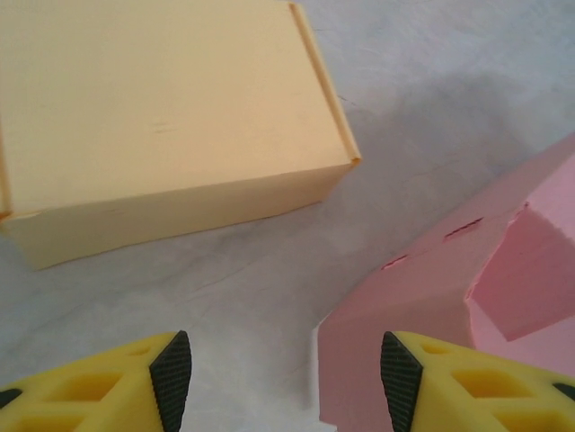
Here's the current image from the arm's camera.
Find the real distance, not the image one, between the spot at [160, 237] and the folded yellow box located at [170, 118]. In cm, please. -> Approximately 5.5 centimetres.
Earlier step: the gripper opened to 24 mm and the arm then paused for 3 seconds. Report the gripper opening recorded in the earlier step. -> 24 mm
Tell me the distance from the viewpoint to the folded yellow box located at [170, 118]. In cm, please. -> Somewhere near 14.4 centimetres.
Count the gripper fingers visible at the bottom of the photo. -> There are two gripper fingers visible.
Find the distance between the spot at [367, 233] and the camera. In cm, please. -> Estimated at 21.5 centimetres.
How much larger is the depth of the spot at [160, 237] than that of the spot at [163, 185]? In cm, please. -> The spot at [160, 237] is 3.1 centimetres farther back.
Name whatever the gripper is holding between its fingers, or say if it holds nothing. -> Nothing
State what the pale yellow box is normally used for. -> Holding or packaging items
